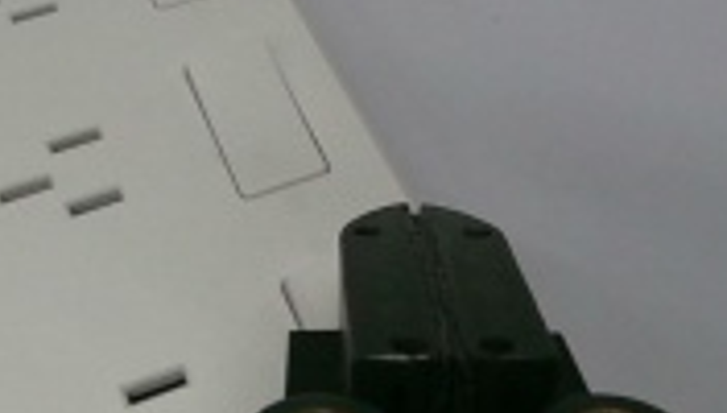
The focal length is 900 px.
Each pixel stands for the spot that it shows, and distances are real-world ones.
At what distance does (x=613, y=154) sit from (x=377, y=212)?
0.062 metres

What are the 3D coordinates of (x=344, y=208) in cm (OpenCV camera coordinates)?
(-0.3, 0.0, 12.7)

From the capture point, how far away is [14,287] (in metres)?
0.119

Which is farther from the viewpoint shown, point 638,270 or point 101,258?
point 638,270

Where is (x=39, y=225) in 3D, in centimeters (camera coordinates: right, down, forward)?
(-4.6, 0.3, 12.5)

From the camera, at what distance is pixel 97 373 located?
0.111 m

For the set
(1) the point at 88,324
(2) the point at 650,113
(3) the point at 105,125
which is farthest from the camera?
(2) the point at 650,113

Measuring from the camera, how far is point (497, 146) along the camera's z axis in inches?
6.54

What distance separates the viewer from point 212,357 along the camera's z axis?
11.3 cm

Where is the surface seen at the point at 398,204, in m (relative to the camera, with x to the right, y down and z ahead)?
(0.005, 0.000, 0.127)

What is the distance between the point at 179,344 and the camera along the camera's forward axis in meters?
0.114

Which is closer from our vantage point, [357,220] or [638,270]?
[357,220]

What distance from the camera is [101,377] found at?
0.365 ft

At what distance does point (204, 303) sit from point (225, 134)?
29mm

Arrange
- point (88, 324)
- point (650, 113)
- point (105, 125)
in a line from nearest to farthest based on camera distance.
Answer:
point (88, 324) < point (105, 125) < point (650, 113)

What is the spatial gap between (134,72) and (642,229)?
8.9cm

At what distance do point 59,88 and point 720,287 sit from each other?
0.366ft

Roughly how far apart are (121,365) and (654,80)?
0.382ft

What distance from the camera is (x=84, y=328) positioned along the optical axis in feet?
0.379

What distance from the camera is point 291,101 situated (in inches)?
5.49

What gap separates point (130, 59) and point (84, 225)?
0.107ft

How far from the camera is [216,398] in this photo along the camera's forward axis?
11.0 centimetres

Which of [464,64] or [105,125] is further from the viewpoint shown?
[464,64]
